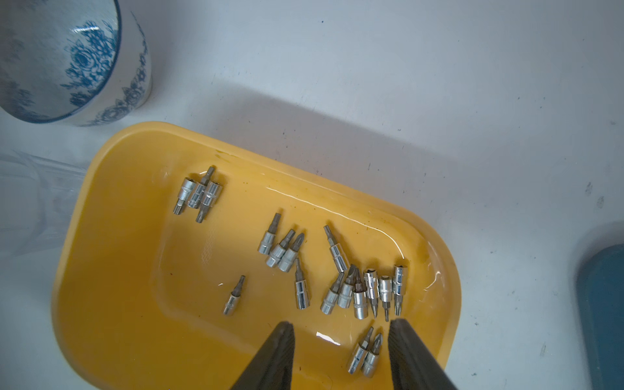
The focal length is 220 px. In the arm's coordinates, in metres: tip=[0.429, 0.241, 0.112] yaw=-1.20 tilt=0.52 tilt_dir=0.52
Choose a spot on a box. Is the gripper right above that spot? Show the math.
Box: pixel (135, 338)
Spot straight below the gripper: (335, 270)
Error right in the picture ≈ -0.161 m
Error up in the picture ≈ -0.049 m
Picture right, in the arm's axes = (cos(yaw), sin(yaw)) = (cos(-1.20), sin(-1.20)) = (0.362, -0.932)
Picture up, in the arm's axes = (-sin(yaw), cos(yaw)) = (0.932, 0.362)
Move = error right × picture right + error up × picture up = -0.161 × (0.362, -0.932) + (-0.049) × (0.932, 0.362) = (-0.104, 0.132) m
New position = tip + move = (0.429, 0.241) + (-0.104, 0.132) = (0.325, 0.373) m
Distance to move = √((-0.104)² + 0.132²) = 0.168 m
Lined up (within 0.02 m)? 0.168 ≥ 0.02, so no
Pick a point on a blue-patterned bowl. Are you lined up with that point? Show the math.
Blue-patterned bowl: pixel (67, 61)
Spot straight below the gripper: (335, 270)
Error right in the picture ≈ -0.240 m
Error up in the picture ≈ 0.169 m
Picture right, in the arm's axes = (cos(yaw), sin(yaw)) = (cos(-1.20), sin(-1.20)) = (0.362, -0.932)
Picture up, in the arm's axes = (-sin(yaw), cos(yaw)) = (0.932, 0.362)
Move = error right × picture right + error up × picture up = -0.240 × (0.362, -0.932) + 0.169 × (0.932, 0.362) = (0.071, 0.285) m
New position = tip + move = (0.429, 0.241) + (0.071, 0.285) = (0.500, 0.526) m
Distance to move = √(0.071² + 0.285²) = 0.294 m
Lined up (within 0.02 m)? 0.294 ≥ 0.02, so no
